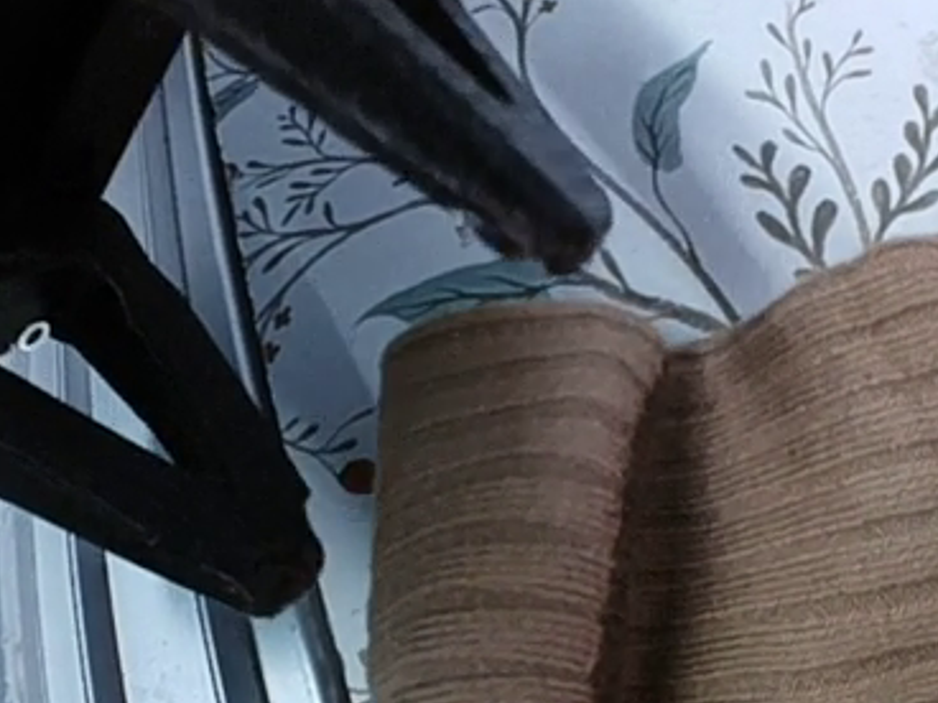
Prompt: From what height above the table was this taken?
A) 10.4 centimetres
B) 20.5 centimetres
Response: A)

